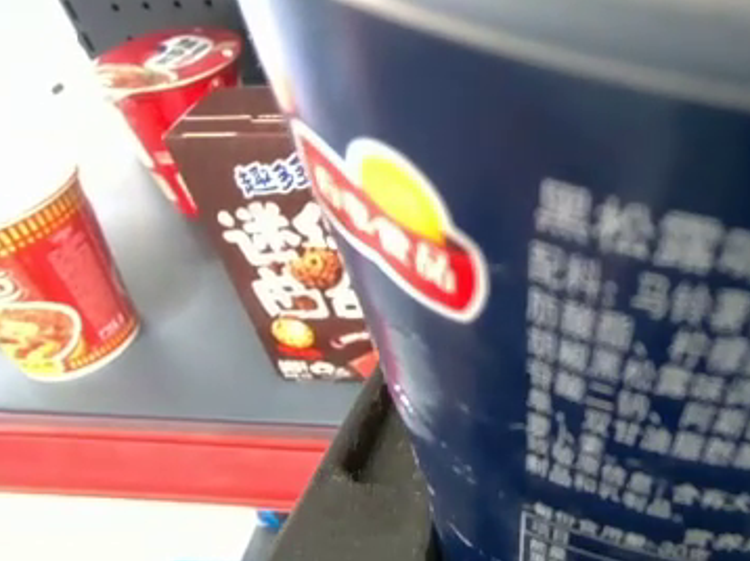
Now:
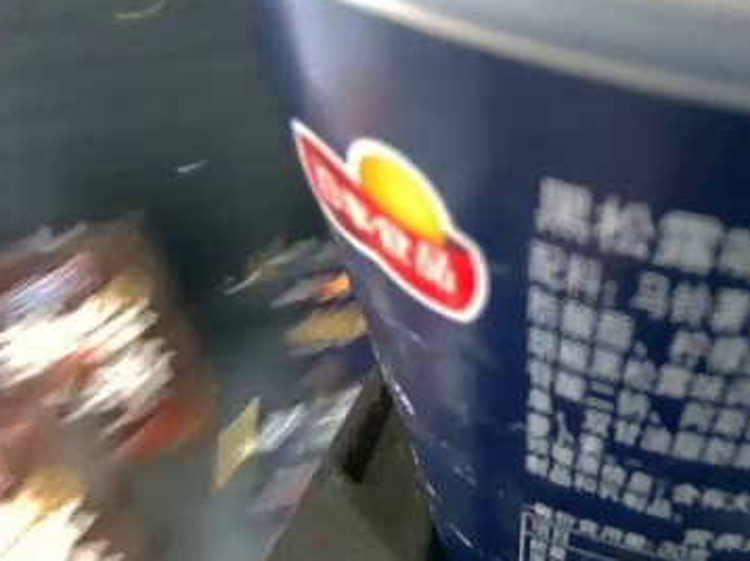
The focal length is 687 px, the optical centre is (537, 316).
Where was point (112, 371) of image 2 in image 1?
hidden
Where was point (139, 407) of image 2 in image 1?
hidden
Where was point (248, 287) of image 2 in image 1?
hidden
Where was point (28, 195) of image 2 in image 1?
out of view
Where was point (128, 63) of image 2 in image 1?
out of view
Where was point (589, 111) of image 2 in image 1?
on the gripper
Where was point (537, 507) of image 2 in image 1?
on the gripper
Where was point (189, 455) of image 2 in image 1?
hidden
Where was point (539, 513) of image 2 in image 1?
on the gripper
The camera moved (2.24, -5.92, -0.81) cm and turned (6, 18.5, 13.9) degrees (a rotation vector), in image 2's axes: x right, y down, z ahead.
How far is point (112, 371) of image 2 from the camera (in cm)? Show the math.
In image 1: hidden, so can't triangulate
Depth ≈ 37.9 cm
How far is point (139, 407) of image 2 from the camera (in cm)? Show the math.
In image 1: hidden, so can't triangulate
Depth ≈ 39.7 cm
